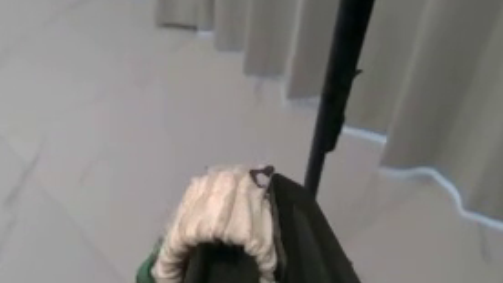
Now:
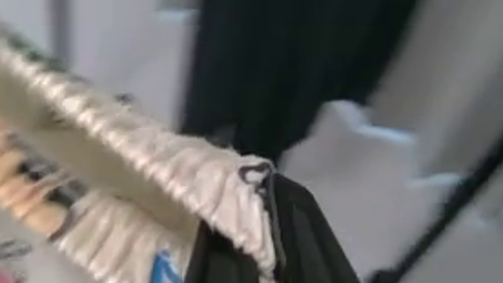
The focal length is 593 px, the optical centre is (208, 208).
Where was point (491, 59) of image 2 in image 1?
out of view
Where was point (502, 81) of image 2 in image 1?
out of view
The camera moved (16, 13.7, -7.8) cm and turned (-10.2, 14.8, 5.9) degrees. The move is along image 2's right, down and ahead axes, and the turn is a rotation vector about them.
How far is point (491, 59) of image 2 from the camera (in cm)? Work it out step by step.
Match in image 1: out of view, so can't triangulate
Estimated depth ≈ 117.3 cm
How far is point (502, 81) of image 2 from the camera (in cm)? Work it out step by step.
Match in image 1: out of view, so can't triangulate
Estimated depth ≈ 118.1 cm
